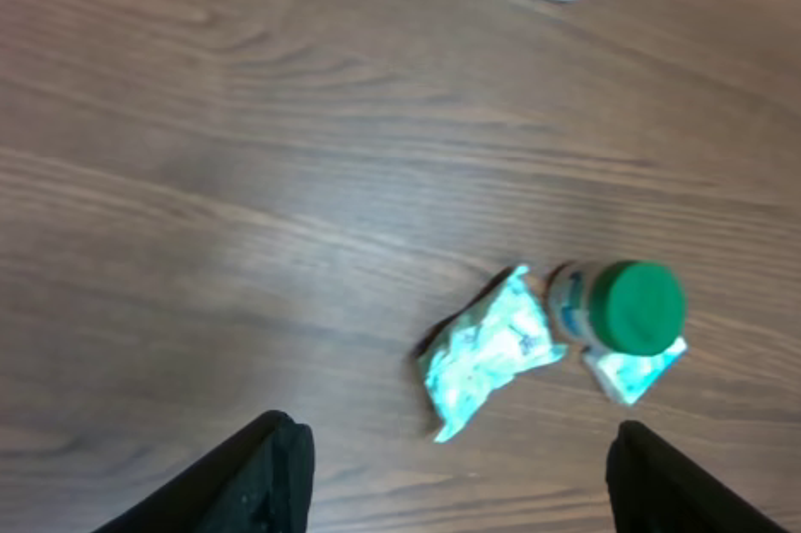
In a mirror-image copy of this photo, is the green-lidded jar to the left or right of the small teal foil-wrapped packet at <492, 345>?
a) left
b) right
a) left
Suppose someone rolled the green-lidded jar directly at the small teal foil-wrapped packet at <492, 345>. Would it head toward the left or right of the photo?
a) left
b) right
a) left
